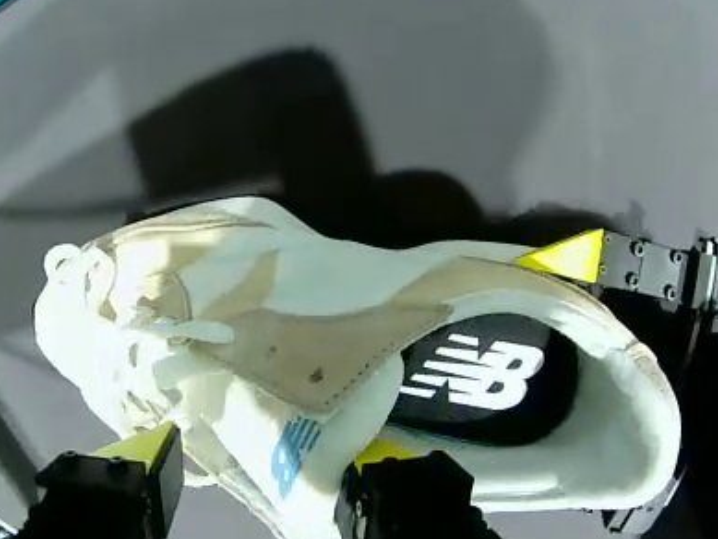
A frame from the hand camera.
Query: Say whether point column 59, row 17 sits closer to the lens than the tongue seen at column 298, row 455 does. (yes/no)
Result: No.
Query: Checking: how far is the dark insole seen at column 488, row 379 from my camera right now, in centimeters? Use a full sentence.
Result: The distance from the camera to the dark insole seen at column 488, row 379 is 15.1 cm.
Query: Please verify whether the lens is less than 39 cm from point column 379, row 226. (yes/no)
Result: Yes.
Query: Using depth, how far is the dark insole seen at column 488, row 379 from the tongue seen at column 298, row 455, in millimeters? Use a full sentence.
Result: A straight line from the dark insole seen at column 488, row 379 to the tongue seen at column 298, row 455 would be 94 mm long.
